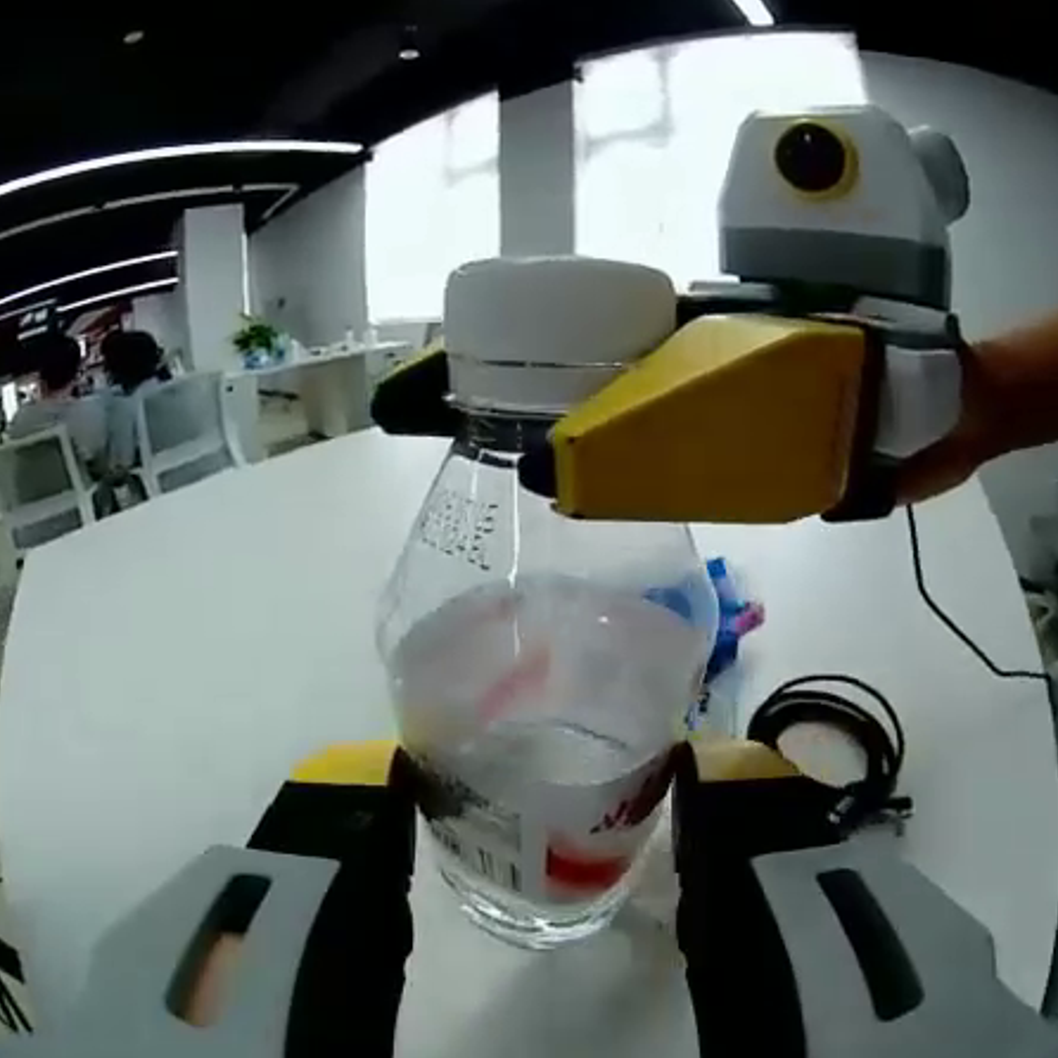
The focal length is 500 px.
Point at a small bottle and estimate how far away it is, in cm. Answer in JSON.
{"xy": [544, 636], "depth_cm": 7.1}
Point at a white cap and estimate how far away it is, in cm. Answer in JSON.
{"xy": [544, 328], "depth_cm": 5.9}
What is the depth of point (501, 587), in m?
0.07
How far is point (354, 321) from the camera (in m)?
4.38
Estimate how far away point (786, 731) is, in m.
0.28
